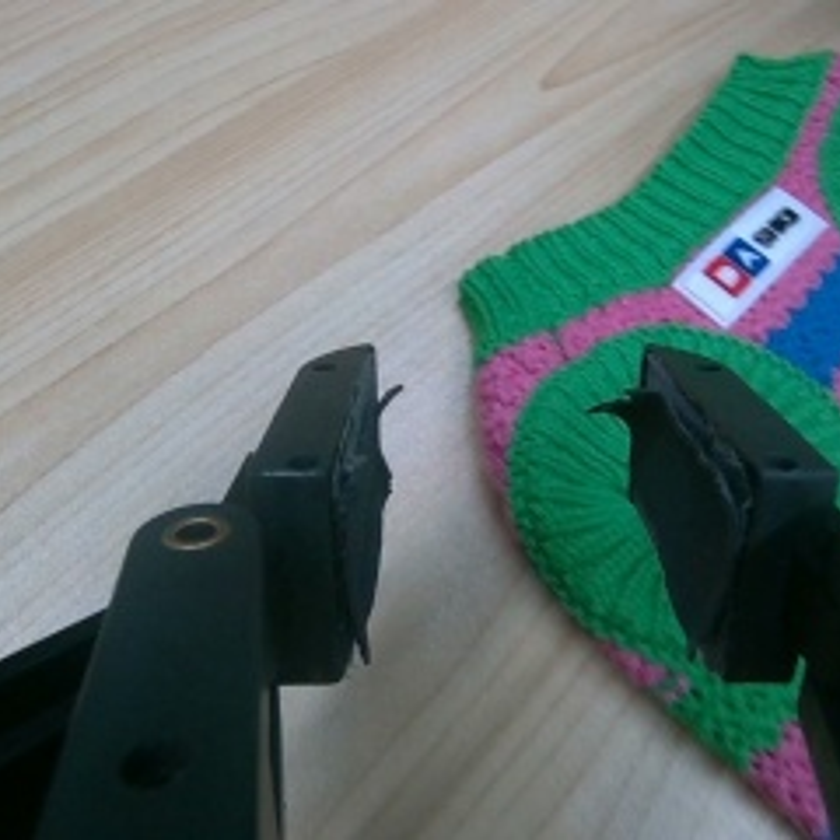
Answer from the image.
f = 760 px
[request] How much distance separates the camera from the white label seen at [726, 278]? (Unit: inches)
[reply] About 6.1 in
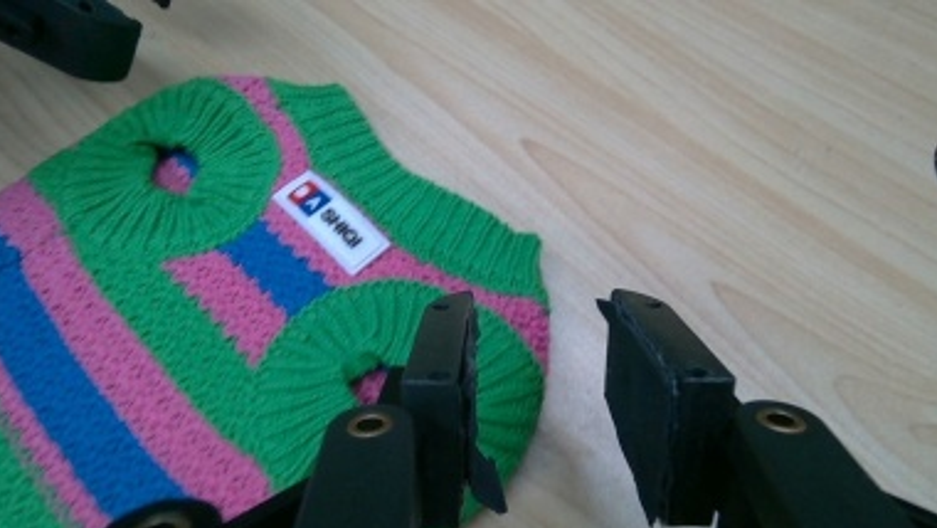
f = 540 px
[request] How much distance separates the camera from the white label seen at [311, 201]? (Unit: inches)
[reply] About 6.3 in
